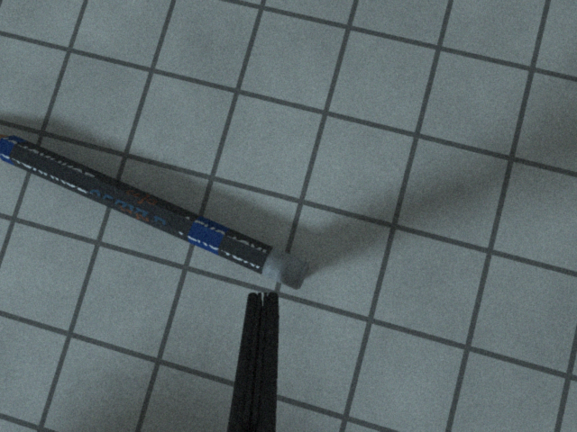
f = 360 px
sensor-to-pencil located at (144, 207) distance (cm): 13
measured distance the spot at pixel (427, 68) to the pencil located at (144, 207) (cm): 12
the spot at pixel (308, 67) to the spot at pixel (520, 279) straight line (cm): 11
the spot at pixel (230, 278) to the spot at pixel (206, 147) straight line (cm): 5
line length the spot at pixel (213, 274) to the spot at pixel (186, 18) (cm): 10
